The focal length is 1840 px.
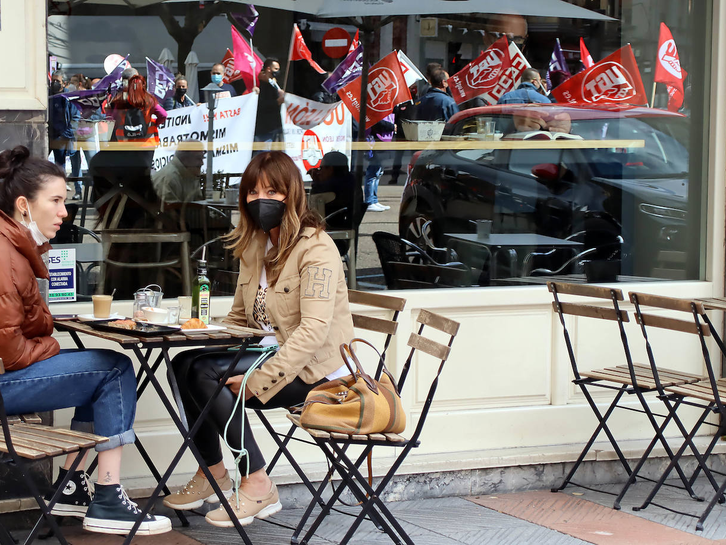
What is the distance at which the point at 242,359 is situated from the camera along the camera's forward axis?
24.3ft

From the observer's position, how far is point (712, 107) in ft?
33.3

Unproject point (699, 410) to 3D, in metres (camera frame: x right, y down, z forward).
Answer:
(1.86, 0.76, 10.21)

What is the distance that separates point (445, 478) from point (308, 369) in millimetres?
2032

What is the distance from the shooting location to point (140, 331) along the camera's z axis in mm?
6712

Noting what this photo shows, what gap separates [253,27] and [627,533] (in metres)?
3.35

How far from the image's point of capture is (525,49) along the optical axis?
33.6 ft

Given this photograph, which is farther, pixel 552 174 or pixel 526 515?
pixel 552 174

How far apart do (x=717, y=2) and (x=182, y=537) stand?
14.2 feet

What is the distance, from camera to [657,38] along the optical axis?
34.3 feet

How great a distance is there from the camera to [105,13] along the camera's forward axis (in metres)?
9.03

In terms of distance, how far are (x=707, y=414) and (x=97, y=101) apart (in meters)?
3.33

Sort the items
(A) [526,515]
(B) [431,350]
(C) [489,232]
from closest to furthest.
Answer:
(B) [431,350], (A) [526,515], (C) [489,232]

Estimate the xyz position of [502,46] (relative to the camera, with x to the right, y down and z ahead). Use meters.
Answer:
(0.77, -1.24, 10.16)

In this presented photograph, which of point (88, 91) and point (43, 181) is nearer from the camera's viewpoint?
point (43, 181)

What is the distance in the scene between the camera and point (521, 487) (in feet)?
30.7

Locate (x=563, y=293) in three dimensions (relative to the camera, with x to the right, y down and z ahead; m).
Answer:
(1.04, 0.11, 9.52)

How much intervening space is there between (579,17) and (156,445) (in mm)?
3599

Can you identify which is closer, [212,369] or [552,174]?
[212,369]

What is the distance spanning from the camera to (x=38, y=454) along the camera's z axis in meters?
5.94

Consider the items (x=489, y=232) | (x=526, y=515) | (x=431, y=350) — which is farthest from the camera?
(x=489, y=232)

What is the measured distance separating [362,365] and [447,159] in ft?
5.05

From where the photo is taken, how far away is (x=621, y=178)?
1058 cm
